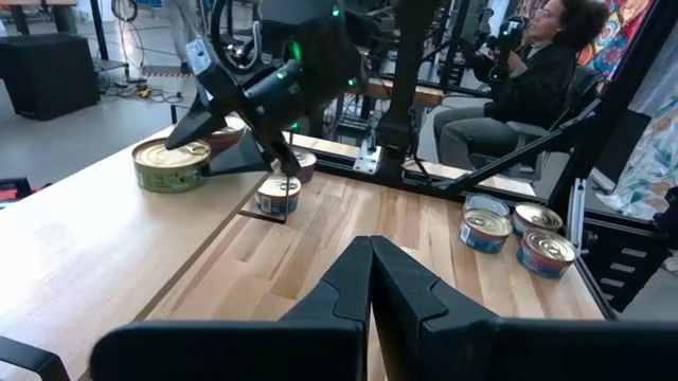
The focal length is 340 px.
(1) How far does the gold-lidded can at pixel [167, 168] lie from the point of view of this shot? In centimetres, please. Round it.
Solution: The gold-lidded can at pixel [167, 168] sits about 37 cm away.
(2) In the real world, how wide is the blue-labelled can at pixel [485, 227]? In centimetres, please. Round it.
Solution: I'd say 8 cm.
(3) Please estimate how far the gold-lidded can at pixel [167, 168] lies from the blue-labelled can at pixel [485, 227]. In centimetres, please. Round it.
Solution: roughly 51 cm
